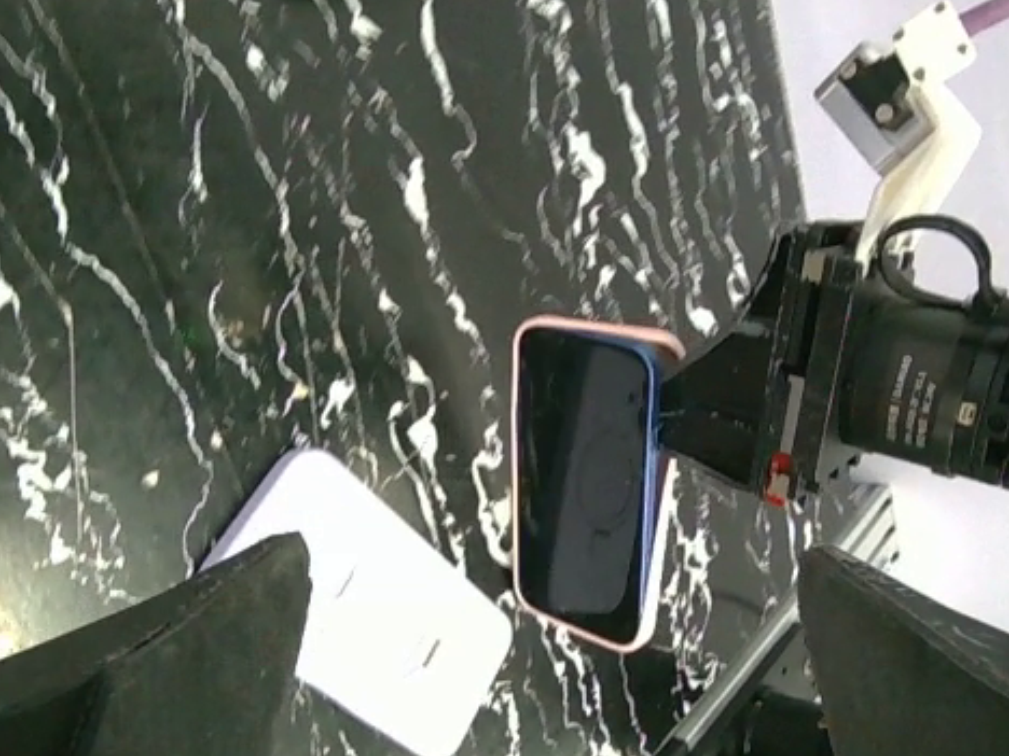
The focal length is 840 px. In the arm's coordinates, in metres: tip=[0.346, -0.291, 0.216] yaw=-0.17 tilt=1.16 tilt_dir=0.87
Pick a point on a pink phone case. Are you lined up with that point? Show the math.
Pink phone case: pixel (647, 334)
Spot straight below the gripper: (105, 518)
Offset right in the picture ≈ 0.165 m
Offset up in the picture ≈ 0.075 m
Picture right, in the arm's axes = (cos(yaw), sin(yaw)) = (cos(-0.17), sin(-0.17)) = (0.986, -0.169)
Picture up, in the arm's axes = (-sin(yaw), cos(yaw)) = (0.169, 0.986)
Move = offset right × picture right + offset up × picture up = 0.165 × (0.986, -0.169) + 0.075 × (0.169, 0.986) = (0.175, 0.046) m
Target = tip + move = (0.346, -0.291) + (0.175, 0.046) = (0.521, -0.245) m
Distance to move = √(0.175² + 0.046²) = 0.181 m
Lined up (within 0.02 m)? 0.181 ≥ 0.02, so no
